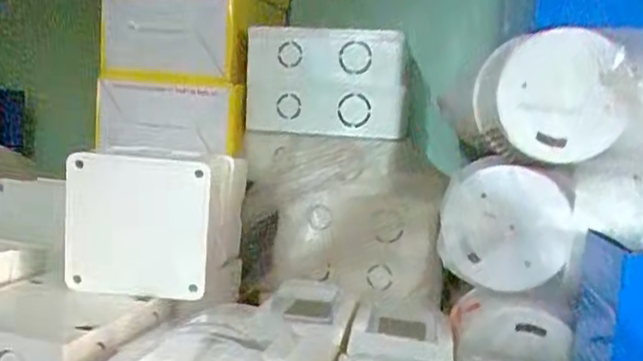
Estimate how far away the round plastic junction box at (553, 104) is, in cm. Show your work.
Opposite edges: (473, 87), (634, 87)
Actual size ≈ 12.4 cm
Size in the image = 634 - 473 = 161 px
Focal length ≈ 600 px
Distance = focal length × actual size / size in the image = 600 × 12.4 / 161 = 46.2 cm
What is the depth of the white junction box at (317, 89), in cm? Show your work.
Opposite edges: (246, 83), (405, 83)
Actual size ≈ 16.3 cm
Size in the image = 405 - 246 = 159 px
Distance = focal length × actual size / size in the image = 600 × 16.3 / 159 = 61.5 cm
